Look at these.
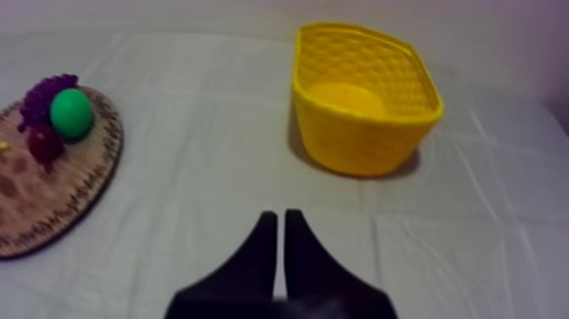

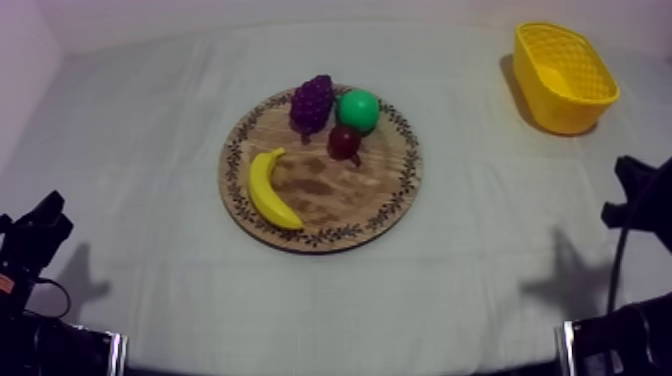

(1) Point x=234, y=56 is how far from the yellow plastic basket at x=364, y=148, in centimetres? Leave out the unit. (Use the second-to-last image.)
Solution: 32
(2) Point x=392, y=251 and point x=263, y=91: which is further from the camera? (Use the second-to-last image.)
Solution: point x=263, y=91
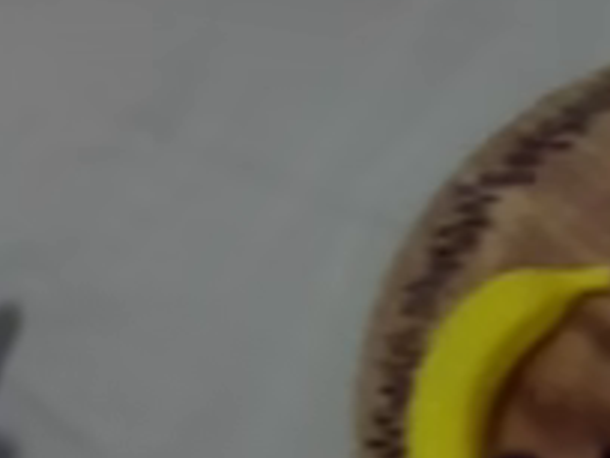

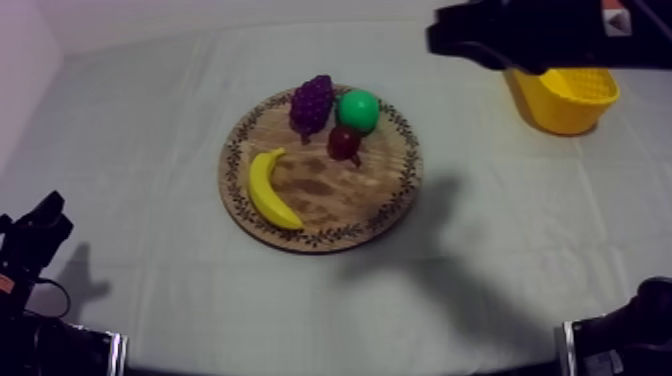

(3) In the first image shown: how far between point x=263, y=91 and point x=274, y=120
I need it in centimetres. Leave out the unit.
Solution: 7
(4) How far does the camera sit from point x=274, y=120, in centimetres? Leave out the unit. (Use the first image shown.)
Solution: 45
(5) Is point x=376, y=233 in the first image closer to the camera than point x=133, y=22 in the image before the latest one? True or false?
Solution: true
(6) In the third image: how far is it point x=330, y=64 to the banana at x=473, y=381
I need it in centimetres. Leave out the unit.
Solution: 24
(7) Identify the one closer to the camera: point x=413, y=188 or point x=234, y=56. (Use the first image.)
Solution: point x=413, y=188
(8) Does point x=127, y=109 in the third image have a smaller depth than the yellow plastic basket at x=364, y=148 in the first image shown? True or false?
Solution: false
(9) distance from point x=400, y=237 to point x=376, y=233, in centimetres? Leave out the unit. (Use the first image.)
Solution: 3
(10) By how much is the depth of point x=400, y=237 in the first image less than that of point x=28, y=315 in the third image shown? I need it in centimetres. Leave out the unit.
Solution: 30
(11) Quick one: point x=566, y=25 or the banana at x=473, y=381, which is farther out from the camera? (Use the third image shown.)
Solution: point x=566, y=25
